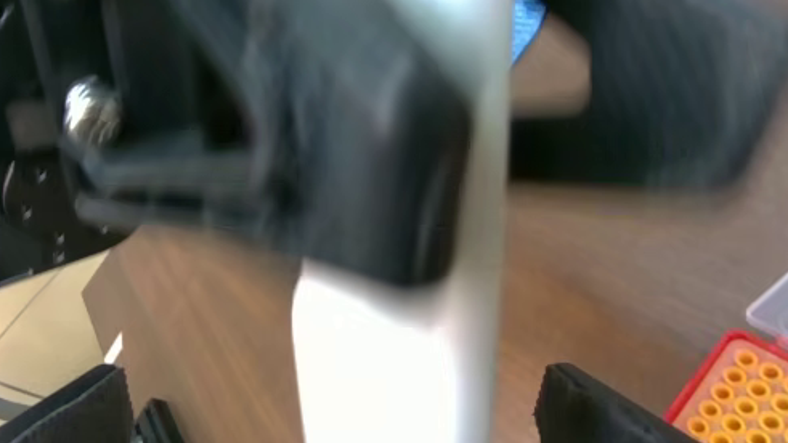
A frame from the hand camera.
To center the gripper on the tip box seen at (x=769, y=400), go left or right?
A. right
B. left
A.
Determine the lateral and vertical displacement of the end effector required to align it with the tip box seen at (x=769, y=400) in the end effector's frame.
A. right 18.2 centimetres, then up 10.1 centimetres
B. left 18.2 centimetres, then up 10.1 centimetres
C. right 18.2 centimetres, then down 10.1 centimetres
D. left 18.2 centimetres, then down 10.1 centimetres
C.
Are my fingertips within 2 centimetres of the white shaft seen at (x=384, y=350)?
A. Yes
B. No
B.
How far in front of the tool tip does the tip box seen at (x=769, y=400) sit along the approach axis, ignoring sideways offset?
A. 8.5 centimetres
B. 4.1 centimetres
A.
